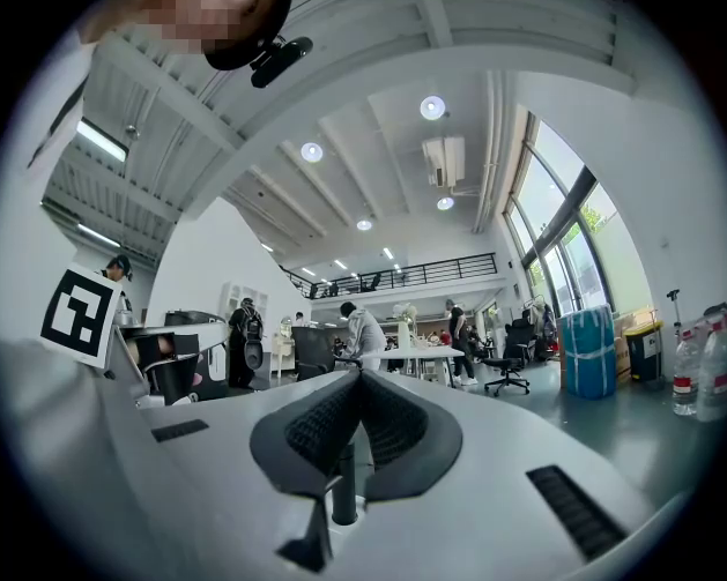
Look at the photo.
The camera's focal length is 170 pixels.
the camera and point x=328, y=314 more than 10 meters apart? no
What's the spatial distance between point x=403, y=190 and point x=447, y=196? roughly 1.54 meters
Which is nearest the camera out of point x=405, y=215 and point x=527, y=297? point x=527, y=297
